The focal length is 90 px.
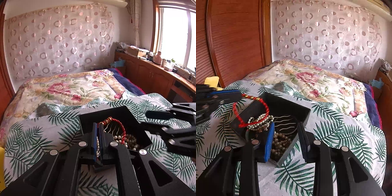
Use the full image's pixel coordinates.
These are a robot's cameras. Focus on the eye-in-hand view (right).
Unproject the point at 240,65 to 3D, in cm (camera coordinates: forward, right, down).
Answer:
(89.0, -61.0, -38.9)

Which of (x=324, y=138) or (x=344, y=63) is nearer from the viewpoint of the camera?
(x=324, y=138)

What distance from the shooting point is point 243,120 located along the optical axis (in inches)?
7.45

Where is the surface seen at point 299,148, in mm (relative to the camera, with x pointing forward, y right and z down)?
(184, 14, 111)

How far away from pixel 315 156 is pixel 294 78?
0.959 m

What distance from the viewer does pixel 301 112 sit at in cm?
20.7

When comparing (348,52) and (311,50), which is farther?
(311,50)

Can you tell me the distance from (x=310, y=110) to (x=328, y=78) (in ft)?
3.328

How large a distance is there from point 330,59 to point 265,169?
2.029m

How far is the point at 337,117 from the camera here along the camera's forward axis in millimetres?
255

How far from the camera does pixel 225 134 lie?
0.187m

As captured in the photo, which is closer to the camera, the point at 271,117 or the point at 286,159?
the point at 286,159

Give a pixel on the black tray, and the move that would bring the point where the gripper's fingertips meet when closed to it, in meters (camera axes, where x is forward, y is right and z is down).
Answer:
[286,104], offset (0.092, -0.008, -0.027)

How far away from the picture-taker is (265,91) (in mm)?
235

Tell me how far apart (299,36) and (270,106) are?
1966 millimetres

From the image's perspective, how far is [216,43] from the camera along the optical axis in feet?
1.659

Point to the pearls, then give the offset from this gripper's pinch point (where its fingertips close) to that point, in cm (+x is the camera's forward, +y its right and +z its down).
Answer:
(263,124), offset (7.3, -6.1, 2.0)

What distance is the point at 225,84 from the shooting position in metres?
0.785

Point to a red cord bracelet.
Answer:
(253,111)

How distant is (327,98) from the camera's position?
0.777 m
